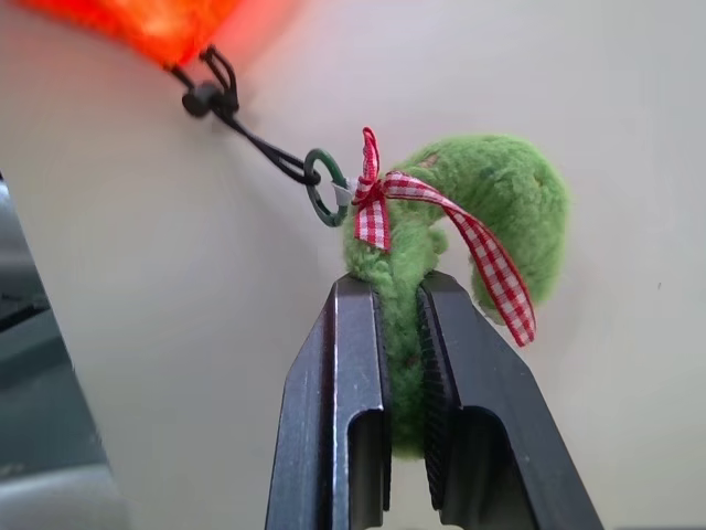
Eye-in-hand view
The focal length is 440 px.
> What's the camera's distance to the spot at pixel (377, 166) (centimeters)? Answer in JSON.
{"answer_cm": 10.2}
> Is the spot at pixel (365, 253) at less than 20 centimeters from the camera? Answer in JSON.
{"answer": true}
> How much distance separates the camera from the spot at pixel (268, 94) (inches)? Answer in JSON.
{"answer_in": 6.6}
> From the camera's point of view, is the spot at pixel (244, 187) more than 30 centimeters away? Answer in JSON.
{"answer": false}
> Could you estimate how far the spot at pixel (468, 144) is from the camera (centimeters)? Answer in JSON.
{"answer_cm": 10.1}
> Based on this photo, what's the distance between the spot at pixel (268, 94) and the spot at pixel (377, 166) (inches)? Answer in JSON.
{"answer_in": 3.5}
